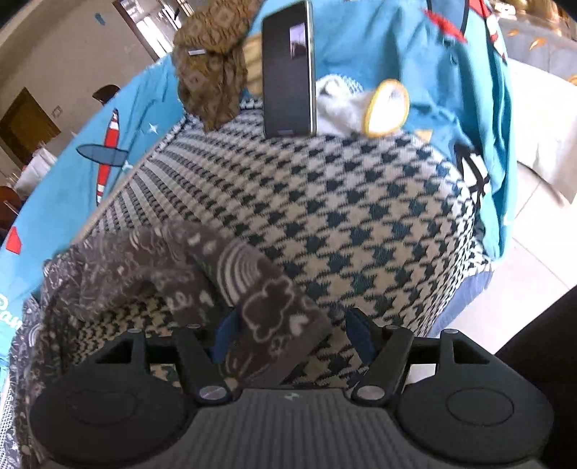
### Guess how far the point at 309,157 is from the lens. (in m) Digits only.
0.237

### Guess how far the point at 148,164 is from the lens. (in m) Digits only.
0.461

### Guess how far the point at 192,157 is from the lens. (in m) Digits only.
0.362

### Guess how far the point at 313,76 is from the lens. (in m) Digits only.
0.223

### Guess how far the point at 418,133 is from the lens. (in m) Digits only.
0.202

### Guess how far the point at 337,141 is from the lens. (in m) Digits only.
0.233

